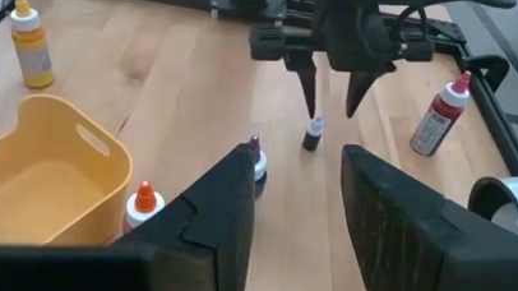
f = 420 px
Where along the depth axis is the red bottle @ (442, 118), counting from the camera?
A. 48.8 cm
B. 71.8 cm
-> A
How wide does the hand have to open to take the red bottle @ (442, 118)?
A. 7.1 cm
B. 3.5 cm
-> B
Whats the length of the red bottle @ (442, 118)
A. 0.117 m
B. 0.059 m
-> A
